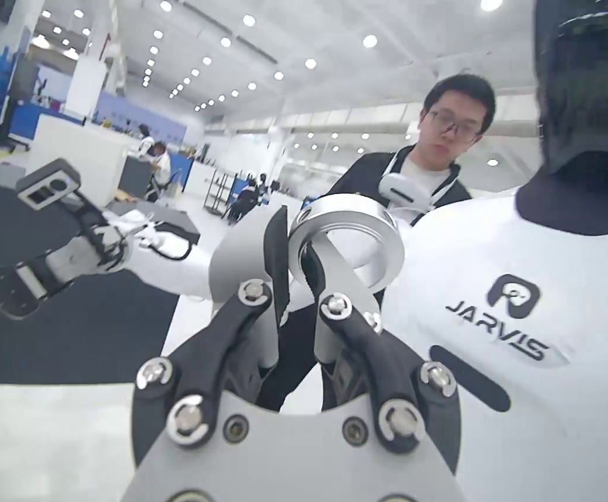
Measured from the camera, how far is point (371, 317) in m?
0.09

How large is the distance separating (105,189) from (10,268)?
836 mm

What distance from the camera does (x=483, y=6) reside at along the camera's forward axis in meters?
3.38

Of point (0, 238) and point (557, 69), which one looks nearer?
point (557, 69)

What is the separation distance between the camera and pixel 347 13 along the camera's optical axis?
4.17 meters

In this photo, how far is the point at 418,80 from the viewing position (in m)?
5.19

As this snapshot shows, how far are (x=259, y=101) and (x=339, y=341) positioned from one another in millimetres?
8098

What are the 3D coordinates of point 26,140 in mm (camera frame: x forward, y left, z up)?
(4611, 5147, 2017)

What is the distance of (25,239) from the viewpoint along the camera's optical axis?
0.82 meters

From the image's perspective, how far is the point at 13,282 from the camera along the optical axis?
0.27 meters

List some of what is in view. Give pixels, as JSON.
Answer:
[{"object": "silver ring", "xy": [346, 240]}]

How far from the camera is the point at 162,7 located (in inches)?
206.36

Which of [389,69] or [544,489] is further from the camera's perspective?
[389,69]

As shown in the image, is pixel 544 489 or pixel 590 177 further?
pixel 590 177

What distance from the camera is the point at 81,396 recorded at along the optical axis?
507mm

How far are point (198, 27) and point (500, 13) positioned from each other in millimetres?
5650

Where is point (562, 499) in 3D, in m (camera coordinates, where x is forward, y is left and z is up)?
(0.173, -0.170, -0.164)

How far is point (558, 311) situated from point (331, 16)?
571.5 centimetres
